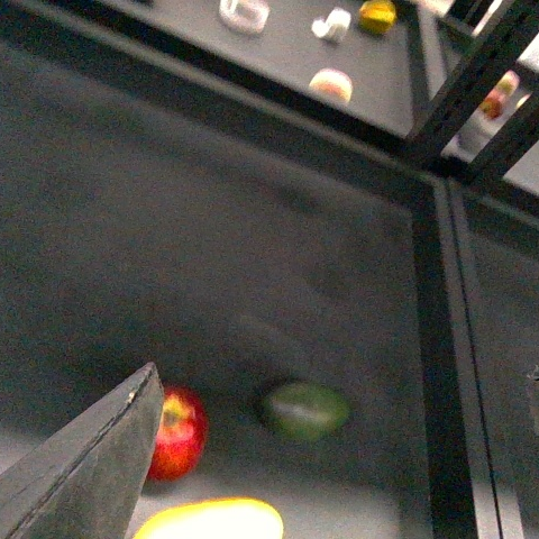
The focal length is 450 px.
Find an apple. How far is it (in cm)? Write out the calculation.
Pixel: (175, 434)
Opposite edges: (172, 480), (190, 389)
Size in the image = √((190 - 172)² + (480 - 389)²) = 93 px
Physical size ≈ 7.3 cm
Depth = focal length · physical size / size in the image = 450 · 7.3 / 93 = 35.3 cm
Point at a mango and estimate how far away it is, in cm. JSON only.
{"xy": [211, 521], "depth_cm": 32.2}
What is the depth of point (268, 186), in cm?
64.9
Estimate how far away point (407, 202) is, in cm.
73.1
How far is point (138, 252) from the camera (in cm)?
51.5
